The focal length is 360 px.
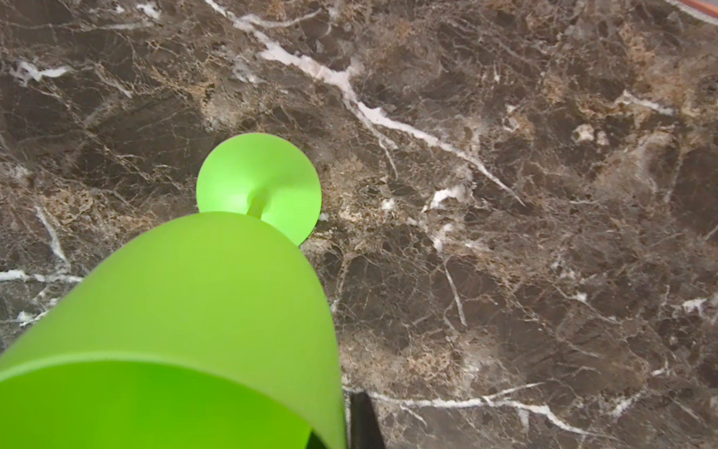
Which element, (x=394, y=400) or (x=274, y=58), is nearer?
(x=274, y=58)

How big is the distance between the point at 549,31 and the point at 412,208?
14.2 cm

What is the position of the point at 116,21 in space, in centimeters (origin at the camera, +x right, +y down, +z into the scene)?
(-14.0, -11.0, 19.8)

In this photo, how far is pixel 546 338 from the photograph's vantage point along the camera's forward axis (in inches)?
10.96

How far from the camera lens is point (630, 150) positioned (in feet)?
0.869

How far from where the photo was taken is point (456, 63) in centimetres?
23.4

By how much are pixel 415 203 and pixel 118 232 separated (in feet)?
0.617

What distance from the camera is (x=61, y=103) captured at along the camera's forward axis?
0.200 metres

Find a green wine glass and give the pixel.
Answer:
[191, 331]

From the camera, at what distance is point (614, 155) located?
26.3 centimetres

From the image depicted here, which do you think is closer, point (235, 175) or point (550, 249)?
point (235, 175)

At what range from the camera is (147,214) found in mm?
218

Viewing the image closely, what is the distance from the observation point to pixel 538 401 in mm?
286

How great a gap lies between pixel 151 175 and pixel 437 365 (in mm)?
226

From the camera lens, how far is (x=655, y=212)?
276 millimetres

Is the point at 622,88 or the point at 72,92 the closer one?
the point at 72,92

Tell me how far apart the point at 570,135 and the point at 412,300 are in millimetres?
153

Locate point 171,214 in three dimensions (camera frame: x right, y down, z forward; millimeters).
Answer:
(-116, -6, 220)
